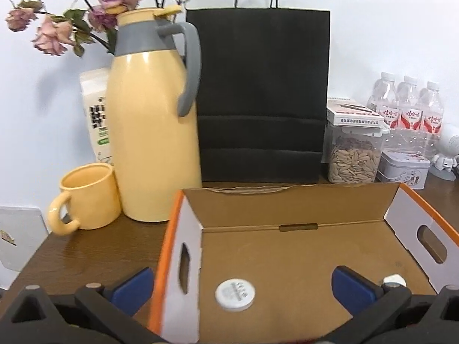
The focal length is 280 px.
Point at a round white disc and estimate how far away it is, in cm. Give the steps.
Location: (236, 294)
Endpoints: (215, 295), (255, 295)
Size in the image = 255 - 215 = 40 px
True size ~ 4.3 cm
Distance from the camera = focal length * true size / size in the image = 280 * 4.3 / 40 = 30.1 cm
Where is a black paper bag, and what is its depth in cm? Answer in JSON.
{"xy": [262, 99], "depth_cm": 47.5}
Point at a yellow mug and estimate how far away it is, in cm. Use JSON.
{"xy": [86, 198], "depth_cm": 37.4}
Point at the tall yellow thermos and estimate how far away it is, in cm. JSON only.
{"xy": [153, 129], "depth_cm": 35.4}
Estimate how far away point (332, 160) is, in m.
0.517
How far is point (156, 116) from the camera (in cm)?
34.7
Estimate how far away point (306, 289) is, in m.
0.306
